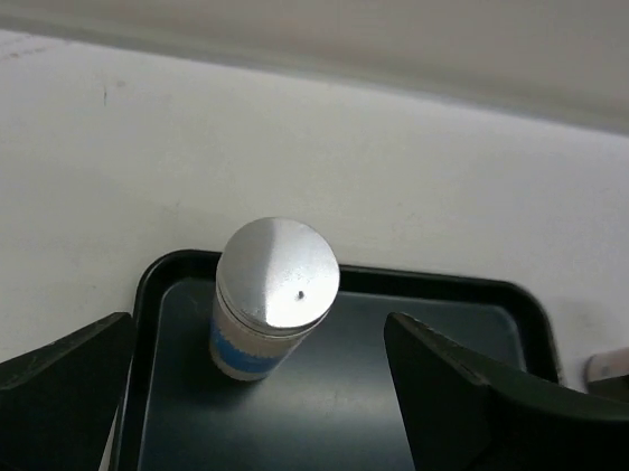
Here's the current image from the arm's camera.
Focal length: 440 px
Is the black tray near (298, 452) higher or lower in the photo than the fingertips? Lower.
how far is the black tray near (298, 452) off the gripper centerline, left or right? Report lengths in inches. Right 1.0 in.
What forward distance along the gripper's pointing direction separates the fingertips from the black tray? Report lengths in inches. ~0.8 in.
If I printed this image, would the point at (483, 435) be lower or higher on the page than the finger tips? Lower.
